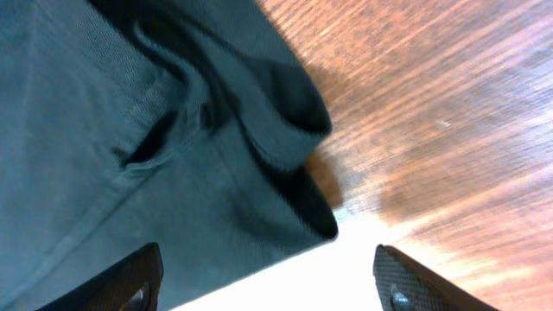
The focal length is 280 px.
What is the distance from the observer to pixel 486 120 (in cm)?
8.3

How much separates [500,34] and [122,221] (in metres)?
0.18

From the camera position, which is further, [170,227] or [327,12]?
[170,227]

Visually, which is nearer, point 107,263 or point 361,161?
point 361,161

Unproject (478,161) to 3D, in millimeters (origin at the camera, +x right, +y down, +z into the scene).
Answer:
(65, 2, 88)

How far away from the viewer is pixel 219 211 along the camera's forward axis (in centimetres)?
12.6

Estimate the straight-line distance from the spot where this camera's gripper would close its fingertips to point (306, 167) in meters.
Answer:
0.04

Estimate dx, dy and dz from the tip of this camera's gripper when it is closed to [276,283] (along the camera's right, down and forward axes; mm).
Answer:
(1, 28, 40)

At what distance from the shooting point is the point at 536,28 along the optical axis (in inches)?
2.86

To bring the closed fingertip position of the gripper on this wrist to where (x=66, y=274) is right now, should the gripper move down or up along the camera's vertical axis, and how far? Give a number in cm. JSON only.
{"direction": "down", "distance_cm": 4.8}

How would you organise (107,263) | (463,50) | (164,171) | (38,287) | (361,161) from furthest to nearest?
(38,287)
(107,263)
(164,171)
(361,161)
(463,50)

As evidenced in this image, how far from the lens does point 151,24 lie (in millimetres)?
104

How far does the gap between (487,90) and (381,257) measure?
6.0 cm

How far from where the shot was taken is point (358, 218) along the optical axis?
109 mm

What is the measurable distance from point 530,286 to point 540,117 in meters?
0.06

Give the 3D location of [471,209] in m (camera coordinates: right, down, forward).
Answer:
(0.067, 0.019, 0.094)

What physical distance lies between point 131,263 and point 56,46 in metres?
0.10

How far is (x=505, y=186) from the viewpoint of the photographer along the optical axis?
0.09 m

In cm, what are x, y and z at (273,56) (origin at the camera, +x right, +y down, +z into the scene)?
(0.0, -3.4, 9.6)

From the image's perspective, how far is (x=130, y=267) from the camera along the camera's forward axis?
0.241 feet

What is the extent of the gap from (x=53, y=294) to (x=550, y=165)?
0.30 meters

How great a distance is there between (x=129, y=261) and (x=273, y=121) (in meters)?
0.06

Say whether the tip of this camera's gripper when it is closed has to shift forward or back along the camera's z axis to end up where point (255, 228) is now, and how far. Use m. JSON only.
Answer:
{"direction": "forward", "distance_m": 0.028}

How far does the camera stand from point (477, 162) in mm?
88

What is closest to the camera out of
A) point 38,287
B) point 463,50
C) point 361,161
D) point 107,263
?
point 463,50

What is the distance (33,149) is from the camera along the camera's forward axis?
0.15 m
